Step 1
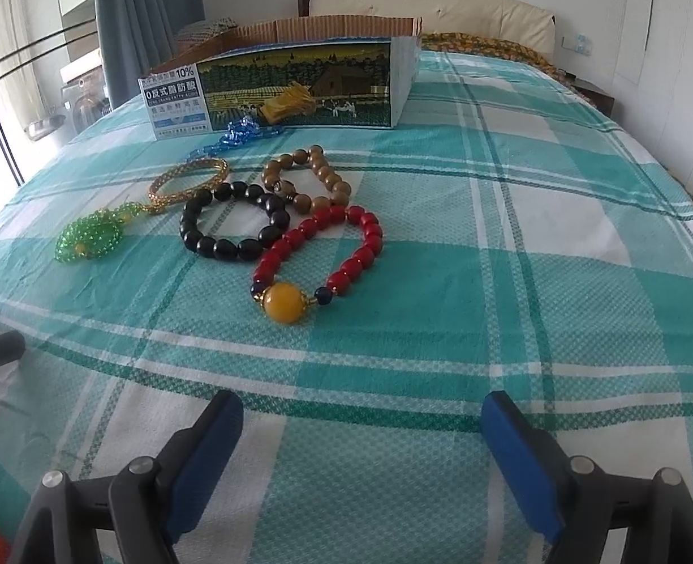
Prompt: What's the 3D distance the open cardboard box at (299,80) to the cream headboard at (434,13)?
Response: My estimate is 217.3 cm.

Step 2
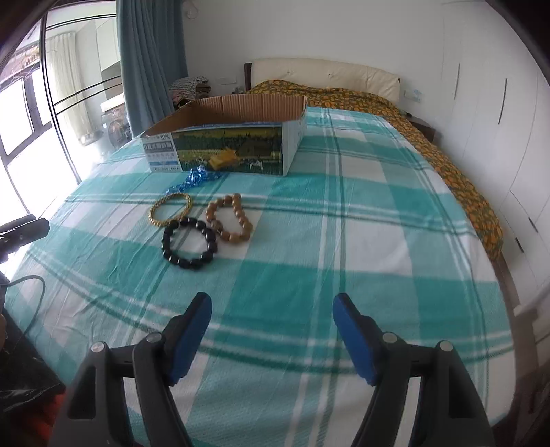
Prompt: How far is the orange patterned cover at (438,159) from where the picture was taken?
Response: Looks like 97.2 cm.

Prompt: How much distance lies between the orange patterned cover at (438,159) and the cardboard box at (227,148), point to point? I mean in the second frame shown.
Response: I get 137.9 cm.

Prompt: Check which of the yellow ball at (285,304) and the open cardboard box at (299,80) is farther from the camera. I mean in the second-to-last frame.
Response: The more distant is the open cardboard box.

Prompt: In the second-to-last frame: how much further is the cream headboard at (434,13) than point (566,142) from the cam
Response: Depth difference is 140.4 cm.

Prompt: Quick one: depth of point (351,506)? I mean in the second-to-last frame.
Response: I'd estimate 9.4 cm.

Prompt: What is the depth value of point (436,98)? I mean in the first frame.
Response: Maybe 35.0 cm.

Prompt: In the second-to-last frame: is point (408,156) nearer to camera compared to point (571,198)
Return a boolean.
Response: False

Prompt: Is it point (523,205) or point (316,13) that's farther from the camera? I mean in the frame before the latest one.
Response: It's point (316,13).

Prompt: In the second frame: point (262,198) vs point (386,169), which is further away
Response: Point (386,169), by depth.

